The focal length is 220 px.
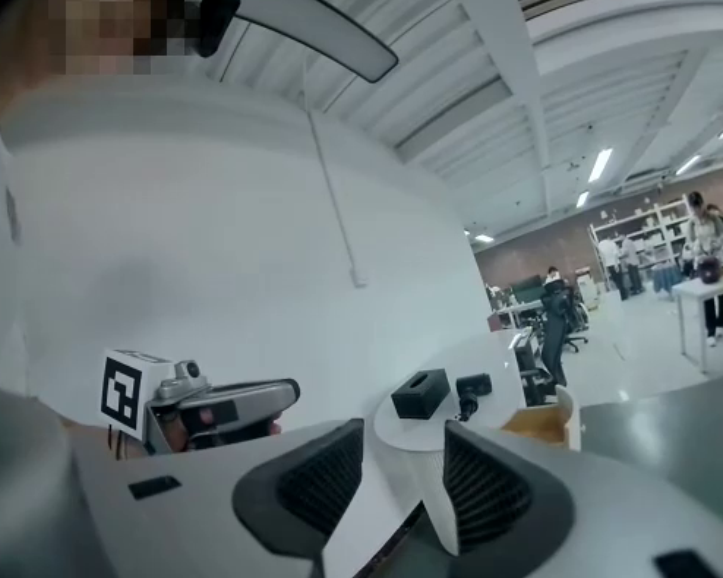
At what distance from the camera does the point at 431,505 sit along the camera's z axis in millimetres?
561

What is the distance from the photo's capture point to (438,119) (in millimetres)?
1633

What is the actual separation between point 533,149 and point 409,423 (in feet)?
11.37

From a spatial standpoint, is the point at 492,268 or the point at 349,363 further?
the point at 492,268

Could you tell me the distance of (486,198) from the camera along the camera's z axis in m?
3.57

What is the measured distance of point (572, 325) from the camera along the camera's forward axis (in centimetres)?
228.2

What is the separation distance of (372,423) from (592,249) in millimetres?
6390

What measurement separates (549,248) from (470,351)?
213.11 inches

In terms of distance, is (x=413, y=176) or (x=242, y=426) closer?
(x=242, y=426)

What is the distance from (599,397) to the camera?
1.18 metres

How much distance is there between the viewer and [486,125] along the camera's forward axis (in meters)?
1.76

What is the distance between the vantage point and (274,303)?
2.685 ft

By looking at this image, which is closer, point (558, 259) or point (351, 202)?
point (351, 202)

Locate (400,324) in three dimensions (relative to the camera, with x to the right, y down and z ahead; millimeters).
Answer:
(216, 196, 1218)

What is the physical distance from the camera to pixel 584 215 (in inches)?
145.87

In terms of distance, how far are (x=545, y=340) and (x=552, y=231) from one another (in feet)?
14.87

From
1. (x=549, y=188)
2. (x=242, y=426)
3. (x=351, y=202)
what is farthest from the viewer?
(x=549, y=188)

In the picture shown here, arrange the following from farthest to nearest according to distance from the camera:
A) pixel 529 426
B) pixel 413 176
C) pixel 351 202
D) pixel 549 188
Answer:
pixel 549 188
pixel 413 176
pixel 351 202
pixel 529 426

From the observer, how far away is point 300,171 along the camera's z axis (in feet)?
3.64

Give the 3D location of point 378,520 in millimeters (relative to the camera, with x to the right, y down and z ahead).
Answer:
(27, 1026, 686)

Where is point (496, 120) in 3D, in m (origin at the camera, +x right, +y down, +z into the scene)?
(1.239, -1.726, 1.692)

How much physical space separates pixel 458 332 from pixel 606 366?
204.7 centimetres

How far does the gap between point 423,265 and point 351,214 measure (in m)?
0.67
